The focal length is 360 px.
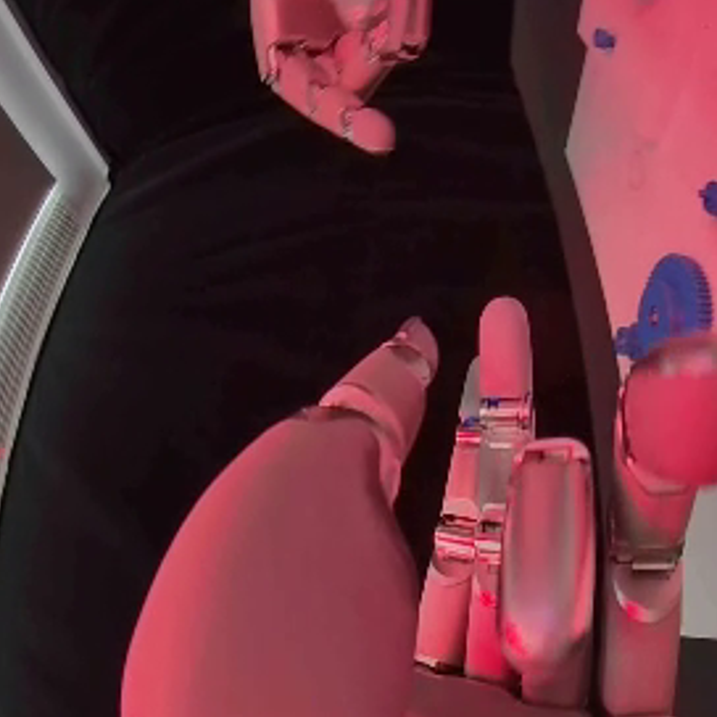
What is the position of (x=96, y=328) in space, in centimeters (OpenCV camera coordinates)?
(-77.1, -11.2, 92.4)

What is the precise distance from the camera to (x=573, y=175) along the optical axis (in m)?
0.328

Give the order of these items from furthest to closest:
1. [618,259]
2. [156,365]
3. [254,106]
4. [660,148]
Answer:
1. [254,106]
2. [156,365]
3. [618,259]
4. [660,148]

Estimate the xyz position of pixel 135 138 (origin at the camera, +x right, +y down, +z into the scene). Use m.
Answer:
(-0.901, -0.755, 1.260)

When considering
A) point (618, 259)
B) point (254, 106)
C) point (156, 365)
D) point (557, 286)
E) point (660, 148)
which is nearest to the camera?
point (660, 148)

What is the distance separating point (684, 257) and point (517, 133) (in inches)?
30.33

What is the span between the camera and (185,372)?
73.6 cm

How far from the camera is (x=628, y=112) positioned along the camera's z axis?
18.5 cm

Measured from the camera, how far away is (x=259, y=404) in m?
0.651

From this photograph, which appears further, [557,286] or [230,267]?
[230,267]

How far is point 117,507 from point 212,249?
529mm

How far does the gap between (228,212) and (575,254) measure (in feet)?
2.750

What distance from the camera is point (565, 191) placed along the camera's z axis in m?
0.345

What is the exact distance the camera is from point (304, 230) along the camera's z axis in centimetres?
79.6

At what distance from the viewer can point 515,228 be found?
0.661 metres

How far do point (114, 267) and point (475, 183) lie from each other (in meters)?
1.047

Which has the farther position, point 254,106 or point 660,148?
point 254,106

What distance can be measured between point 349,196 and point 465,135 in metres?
0.301

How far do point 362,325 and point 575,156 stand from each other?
16.51 inches

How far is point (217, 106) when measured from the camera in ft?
3.860

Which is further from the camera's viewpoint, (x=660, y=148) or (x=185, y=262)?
(x=185, y=262)

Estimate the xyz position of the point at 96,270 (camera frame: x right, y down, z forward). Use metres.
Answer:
(-0.882, -0.283, 1.055)

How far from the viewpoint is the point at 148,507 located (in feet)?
2.102
